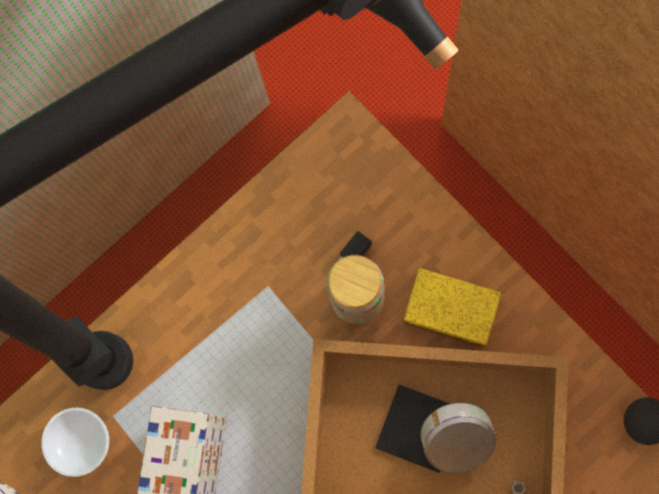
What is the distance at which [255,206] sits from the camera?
1.488 metres

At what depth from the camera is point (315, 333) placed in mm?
1454

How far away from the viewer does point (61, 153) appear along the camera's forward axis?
0.787 m

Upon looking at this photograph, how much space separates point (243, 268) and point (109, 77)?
692 mm

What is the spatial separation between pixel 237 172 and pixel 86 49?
73.0 centimetres

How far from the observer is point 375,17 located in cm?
224.9

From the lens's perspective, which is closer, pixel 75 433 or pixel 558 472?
pixel 558 472

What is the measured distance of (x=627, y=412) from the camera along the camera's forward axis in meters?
1.384

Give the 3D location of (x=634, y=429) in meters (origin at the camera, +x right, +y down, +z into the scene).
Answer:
(0.359, 0.215, 1.369)

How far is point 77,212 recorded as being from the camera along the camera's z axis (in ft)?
6.326

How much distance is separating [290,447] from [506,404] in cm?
27.1

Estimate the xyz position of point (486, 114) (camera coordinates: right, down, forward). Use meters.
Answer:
(0.258, -0.218, 1.918)

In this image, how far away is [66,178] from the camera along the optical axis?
70.14 inches

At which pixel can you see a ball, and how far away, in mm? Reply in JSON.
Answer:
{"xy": [648, 421], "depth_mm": 1360}

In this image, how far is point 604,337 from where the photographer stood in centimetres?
211.7

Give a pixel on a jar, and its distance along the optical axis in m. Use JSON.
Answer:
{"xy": [355, 289], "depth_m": 1.318}

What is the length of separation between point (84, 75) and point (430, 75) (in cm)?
85.4

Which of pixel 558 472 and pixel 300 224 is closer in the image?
pixel 558 472

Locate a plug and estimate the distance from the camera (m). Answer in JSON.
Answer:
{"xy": [356, 246], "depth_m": 1.444}

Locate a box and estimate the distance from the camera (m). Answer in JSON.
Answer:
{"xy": [181, 455], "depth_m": 1.281}
